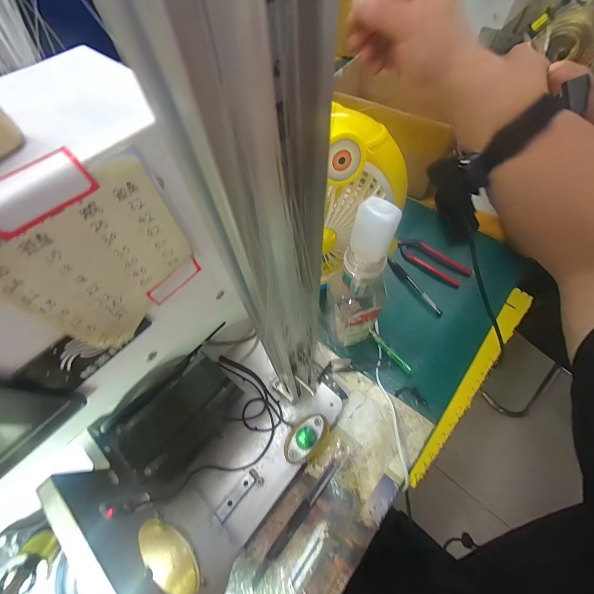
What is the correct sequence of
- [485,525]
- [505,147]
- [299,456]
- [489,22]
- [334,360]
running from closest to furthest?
[505,147] → [299,456] → [334,360] → [489,22] → [485,525]

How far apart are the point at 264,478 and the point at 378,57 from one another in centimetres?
49.7

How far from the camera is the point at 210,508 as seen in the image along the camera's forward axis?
0.306 meters

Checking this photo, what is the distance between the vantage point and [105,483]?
206mm

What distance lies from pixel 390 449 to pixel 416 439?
0.034m

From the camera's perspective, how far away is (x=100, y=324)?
5.64 inches

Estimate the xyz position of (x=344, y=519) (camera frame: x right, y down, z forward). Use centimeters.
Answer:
(5.6, 25.7, 31.1)

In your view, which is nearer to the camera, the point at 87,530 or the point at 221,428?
the point at 87,530

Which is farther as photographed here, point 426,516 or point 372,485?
point 426,516

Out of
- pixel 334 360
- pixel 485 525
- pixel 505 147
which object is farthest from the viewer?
pixel 485 525

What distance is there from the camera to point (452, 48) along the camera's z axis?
0.769 feet

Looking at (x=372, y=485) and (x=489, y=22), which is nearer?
(x=372, y=485)

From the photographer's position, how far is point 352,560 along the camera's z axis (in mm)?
296

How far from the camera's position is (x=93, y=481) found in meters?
0.196

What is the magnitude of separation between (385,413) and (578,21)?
0.786 metres

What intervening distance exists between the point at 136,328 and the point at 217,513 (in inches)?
10.47

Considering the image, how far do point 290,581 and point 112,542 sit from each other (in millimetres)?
226

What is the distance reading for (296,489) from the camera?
0.333 m

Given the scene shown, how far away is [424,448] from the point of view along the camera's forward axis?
334 mm

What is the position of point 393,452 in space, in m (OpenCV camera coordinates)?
(0.121, 0.194, 0.334)

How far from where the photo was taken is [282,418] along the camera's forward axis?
1.151 ft

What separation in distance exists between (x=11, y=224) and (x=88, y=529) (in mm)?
177

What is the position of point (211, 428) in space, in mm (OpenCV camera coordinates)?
(-105, 162, 331)
